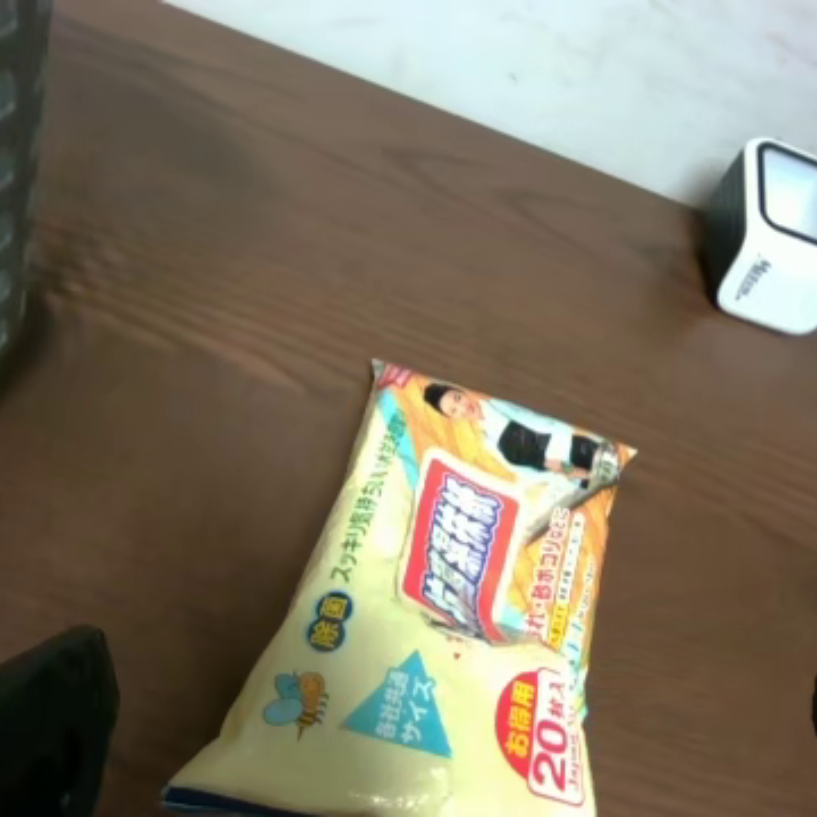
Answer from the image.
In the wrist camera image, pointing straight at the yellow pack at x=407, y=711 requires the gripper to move down.
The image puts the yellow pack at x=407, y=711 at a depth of 8.4 in.
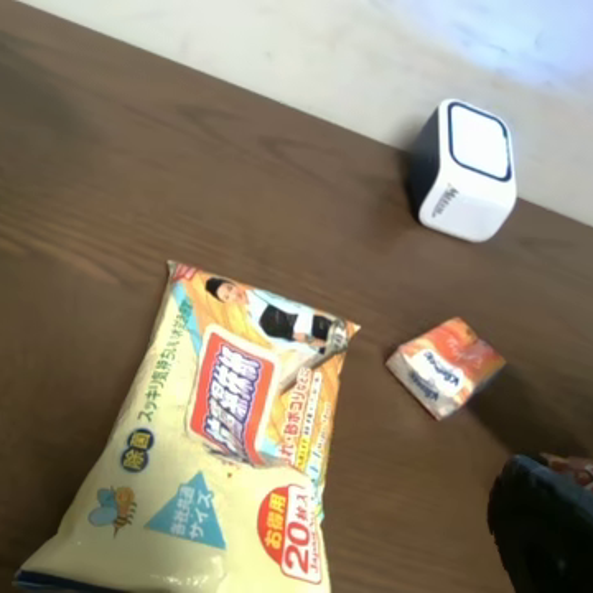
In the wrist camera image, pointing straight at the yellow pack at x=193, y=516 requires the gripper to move down.
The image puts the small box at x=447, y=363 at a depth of 14.3 in.
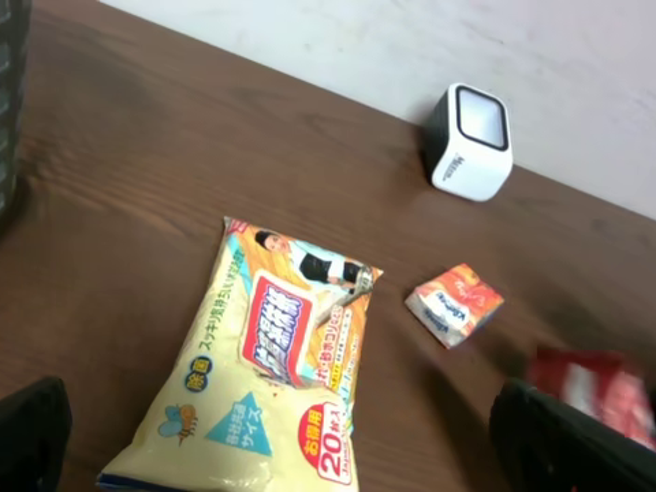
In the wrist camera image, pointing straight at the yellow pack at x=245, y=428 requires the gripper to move down.
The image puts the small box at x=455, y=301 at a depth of 14.4 in.
